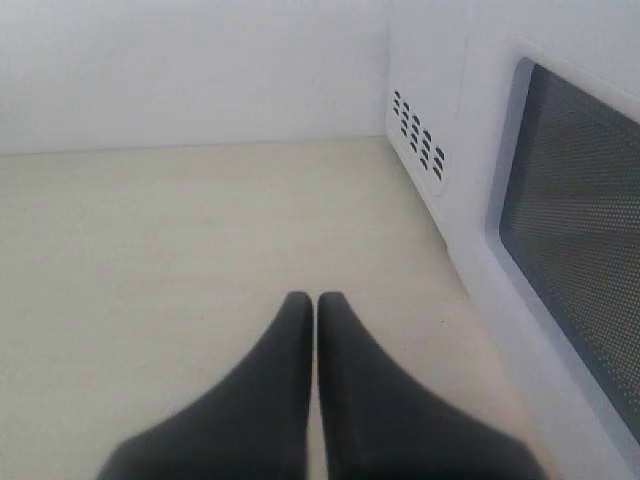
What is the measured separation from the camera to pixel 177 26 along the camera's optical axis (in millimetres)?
560

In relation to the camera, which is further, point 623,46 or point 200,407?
point 623,46

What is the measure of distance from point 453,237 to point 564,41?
7.89 inches

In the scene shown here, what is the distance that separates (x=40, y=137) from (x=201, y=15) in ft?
0.850

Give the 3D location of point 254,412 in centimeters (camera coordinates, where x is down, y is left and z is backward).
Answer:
(2.6, 0.8, -6.5)

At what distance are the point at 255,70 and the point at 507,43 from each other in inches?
14.22

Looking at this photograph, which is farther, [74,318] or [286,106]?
[286,106]

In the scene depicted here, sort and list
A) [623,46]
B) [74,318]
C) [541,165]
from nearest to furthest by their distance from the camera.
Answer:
[623,46], [541,165], [74,318]

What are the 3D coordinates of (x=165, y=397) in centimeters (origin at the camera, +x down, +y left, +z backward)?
(11.7, 9.9, -32.3)

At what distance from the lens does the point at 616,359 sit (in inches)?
8.92

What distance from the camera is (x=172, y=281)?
423mm

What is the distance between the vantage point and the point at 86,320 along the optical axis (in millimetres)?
385

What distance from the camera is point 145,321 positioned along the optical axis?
1.255 feet

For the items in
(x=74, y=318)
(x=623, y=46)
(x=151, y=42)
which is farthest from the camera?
(x=151, y=42)

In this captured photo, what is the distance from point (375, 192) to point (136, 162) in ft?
0.996

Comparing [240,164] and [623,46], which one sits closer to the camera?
[623,46]

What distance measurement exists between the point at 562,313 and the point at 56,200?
506mm

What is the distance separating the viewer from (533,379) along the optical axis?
0.298 m

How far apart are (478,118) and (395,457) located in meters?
0.328

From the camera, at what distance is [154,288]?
414 millimetres

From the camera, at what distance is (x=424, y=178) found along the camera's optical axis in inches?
19.20

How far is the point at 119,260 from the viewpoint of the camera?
1.473ft

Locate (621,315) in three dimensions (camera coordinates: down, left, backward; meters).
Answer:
(0.044, -0.136, -0.223)
